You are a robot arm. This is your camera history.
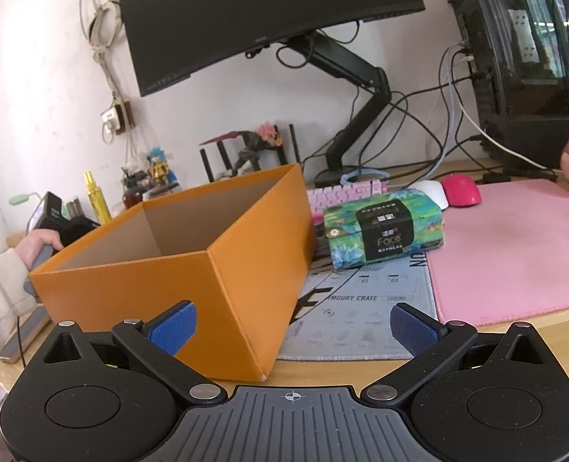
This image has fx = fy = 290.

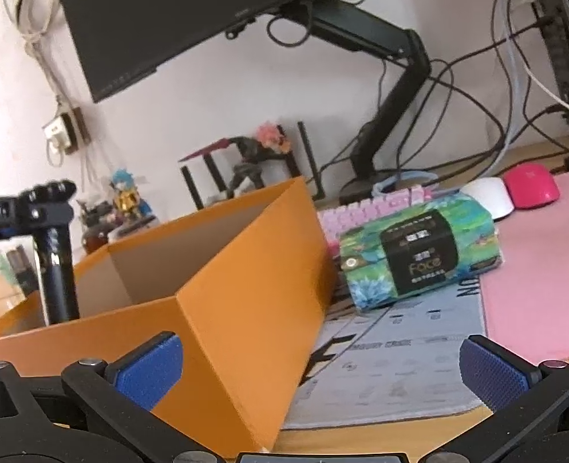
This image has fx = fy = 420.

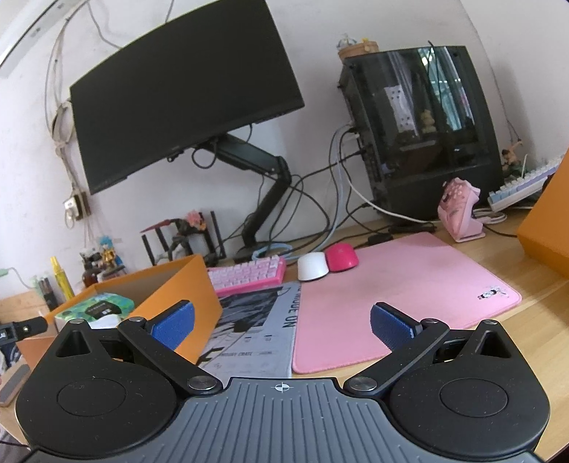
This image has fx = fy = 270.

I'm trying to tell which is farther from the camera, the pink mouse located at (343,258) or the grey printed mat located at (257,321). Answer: The pink mouse
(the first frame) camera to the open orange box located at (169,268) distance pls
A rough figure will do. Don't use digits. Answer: Eighteen centimetres
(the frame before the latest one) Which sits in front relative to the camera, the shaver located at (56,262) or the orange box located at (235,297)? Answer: The orange box
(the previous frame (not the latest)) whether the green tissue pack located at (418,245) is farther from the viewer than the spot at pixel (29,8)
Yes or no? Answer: No
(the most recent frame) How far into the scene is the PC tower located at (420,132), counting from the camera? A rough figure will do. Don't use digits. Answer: Fifty-six centimetres
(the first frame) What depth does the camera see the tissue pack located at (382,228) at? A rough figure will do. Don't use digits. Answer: Thirty centimetres
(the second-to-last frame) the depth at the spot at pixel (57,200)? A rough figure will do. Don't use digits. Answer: Thirty centimetres
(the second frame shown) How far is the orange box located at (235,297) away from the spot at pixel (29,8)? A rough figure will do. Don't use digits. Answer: One hundred thirteen centimetres
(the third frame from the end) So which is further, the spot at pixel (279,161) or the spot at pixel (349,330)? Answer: The spot at pixel (279,161)
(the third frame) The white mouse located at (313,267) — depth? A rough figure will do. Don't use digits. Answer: Fifty centimetres
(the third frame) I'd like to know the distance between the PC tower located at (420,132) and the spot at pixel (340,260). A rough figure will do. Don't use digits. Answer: Thirty-seven centimetres
